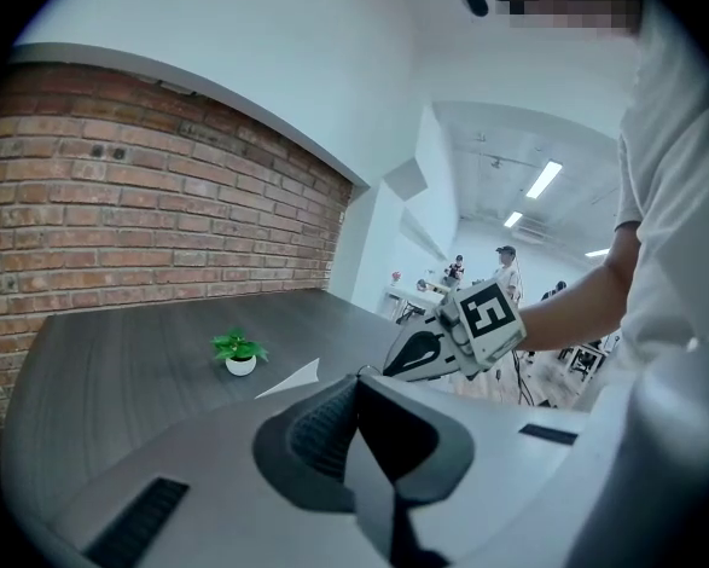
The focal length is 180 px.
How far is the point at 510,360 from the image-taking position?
239.9 centimetres

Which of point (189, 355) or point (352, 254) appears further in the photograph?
point (352, 254)

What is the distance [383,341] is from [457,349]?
1.503 ft

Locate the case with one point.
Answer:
[289,377]

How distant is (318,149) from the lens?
63.4cm

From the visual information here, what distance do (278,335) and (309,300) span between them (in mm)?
356

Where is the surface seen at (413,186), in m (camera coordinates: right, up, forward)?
(0.391, 0.643, 1.093)

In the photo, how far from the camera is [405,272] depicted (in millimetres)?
2441

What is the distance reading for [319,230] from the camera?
0.942m

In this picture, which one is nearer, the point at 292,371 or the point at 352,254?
the point at 292,371

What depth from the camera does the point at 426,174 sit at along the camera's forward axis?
1042 mm

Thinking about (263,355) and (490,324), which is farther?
(263,355)

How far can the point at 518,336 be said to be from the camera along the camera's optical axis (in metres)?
0.156

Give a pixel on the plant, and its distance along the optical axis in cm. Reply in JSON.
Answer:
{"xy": [240, 353], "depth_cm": 30.3}

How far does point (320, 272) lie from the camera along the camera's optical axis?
1.057m

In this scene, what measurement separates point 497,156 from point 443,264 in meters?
2.745

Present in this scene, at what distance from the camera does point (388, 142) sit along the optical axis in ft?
2.873

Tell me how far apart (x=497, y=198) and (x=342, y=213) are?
412.3 cm

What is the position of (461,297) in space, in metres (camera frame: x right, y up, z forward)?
(0.135, -0.017, 0.211)
